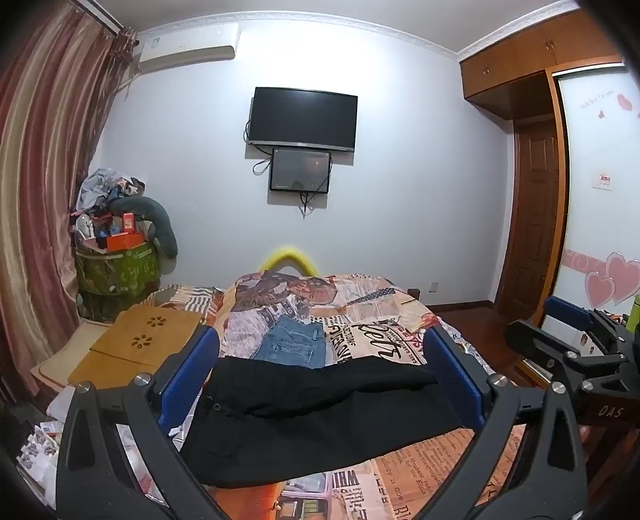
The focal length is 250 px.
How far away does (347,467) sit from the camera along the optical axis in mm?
241

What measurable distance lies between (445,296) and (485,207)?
94.9 cm

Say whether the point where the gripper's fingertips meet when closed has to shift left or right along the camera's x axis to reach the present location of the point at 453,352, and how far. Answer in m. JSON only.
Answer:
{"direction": "right", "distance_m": 0.055}

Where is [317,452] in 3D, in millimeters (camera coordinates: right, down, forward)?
(-6, 288, 282)

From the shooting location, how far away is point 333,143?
1.538 m

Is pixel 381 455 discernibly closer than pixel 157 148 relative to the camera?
Yes

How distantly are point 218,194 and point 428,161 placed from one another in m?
1.623

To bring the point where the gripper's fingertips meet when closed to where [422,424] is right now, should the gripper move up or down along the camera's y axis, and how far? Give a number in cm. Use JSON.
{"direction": "down", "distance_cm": 24.8}

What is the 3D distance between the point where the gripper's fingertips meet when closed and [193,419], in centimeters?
43.1

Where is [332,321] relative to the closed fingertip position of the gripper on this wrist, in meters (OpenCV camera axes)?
(0.039, 0.193, 0.744)

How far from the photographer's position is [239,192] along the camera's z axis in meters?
1.594

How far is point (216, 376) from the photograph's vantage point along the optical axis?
1.567 ft

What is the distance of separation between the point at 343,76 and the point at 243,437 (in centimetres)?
205.0

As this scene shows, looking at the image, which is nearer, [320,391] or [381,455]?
[381,455]

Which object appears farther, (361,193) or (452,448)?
(361,193)

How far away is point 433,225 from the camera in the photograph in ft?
6.205

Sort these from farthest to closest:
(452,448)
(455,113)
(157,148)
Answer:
(455,113) → (157,148) → (452,448)

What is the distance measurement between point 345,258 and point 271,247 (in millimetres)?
551

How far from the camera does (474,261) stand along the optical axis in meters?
2.067

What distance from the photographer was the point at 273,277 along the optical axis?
1.007 metres

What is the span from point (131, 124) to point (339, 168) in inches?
68.00

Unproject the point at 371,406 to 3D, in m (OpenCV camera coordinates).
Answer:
(0.090, 0.270, 0.384)

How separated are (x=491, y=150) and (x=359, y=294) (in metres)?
2.098

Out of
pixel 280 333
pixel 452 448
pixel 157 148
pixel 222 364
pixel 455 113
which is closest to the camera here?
pixel 452 448

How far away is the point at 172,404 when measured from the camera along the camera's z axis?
6.5cm

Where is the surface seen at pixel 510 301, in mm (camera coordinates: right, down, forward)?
(1885, 435, 1900)

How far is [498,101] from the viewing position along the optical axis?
1423mm
